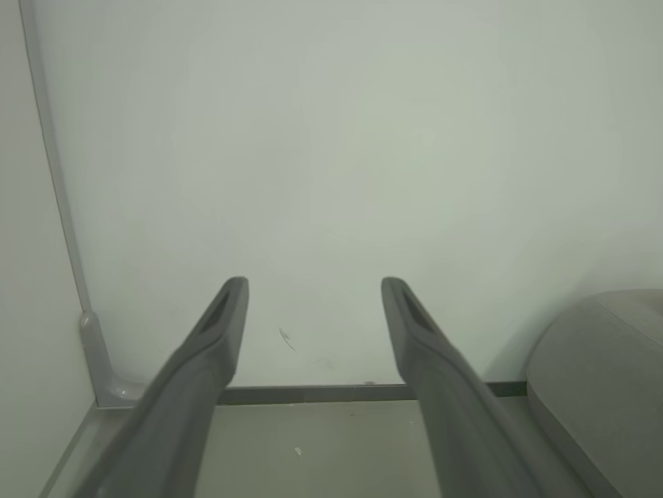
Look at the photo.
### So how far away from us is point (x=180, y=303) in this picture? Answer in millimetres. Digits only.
586

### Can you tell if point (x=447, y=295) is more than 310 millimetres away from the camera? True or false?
True.

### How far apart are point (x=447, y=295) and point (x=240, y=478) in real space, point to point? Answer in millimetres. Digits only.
496

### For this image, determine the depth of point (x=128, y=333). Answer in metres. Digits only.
0.594

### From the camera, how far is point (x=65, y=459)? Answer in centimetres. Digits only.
49.8

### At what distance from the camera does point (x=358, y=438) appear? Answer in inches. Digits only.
26.5

